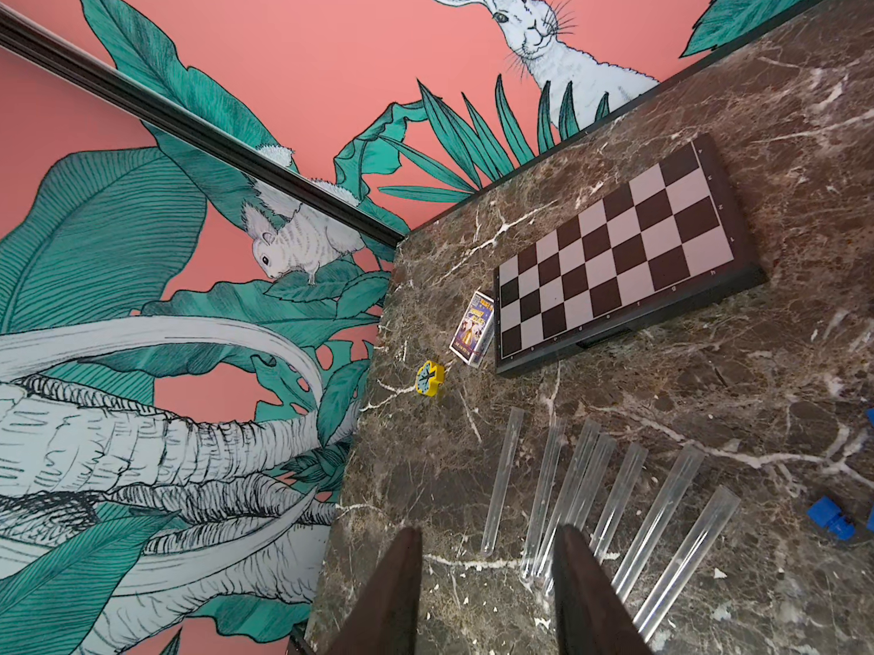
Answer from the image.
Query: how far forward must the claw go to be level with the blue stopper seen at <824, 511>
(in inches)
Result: 4.1 inches
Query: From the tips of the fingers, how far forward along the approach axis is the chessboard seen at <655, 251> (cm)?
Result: 29.0 centimetres
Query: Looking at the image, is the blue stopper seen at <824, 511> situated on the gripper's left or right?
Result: right
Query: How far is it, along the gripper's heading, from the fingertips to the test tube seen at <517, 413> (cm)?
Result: 30.3 centimetres
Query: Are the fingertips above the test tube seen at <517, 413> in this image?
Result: no
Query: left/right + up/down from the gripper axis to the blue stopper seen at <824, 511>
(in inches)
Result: right: 8.2 inches / down: 4.8 inches
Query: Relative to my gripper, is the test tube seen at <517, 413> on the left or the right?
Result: right
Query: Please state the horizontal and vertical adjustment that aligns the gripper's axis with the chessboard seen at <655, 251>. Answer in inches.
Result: right: 6.2 inches / down: 1.2 inches
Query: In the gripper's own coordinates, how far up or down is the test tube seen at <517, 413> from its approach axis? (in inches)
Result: down: 8.6 inches
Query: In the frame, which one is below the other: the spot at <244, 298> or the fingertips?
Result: the fingertips
